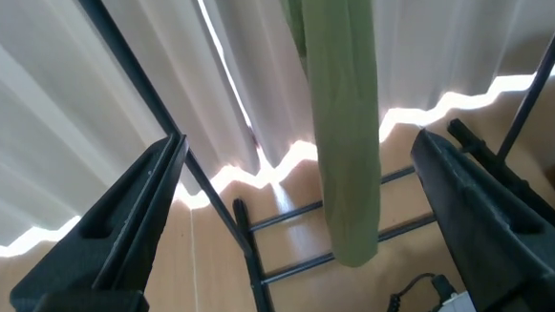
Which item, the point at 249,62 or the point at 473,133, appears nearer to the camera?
the point at 249,62

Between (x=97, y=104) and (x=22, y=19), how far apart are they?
9.15 inches

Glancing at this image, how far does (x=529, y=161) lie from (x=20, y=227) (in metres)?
1.592

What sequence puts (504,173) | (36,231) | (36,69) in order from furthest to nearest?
(36,231), (504,173), (36,69)

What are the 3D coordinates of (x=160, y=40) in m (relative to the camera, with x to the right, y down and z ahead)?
(-0.273, -0.270, 0.732)

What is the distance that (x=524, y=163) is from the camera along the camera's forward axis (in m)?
0.893

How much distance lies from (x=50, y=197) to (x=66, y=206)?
0.207ft

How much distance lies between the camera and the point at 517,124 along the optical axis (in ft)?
2.494

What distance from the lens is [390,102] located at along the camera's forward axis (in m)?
1.029

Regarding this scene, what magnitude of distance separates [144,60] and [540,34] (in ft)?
3.749

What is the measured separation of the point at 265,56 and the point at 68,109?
492 mm

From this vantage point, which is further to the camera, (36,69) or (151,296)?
(151,296)

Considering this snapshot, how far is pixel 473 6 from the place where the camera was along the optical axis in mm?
826

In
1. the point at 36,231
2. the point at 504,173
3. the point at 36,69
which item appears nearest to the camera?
the point at 36,69

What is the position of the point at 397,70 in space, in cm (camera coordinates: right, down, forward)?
(35.8, -25.7, 94.3)

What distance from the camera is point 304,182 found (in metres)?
1.034

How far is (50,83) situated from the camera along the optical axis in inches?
27.55

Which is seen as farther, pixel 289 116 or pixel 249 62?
pixel 289 116

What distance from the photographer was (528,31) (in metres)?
0.937

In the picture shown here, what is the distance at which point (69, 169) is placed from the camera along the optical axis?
91.8cm

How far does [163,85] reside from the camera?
80.9cm

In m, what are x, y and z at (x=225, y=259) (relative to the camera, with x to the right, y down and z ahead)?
(-0.155, 0.307, 0.935)

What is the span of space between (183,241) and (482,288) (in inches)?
38.99
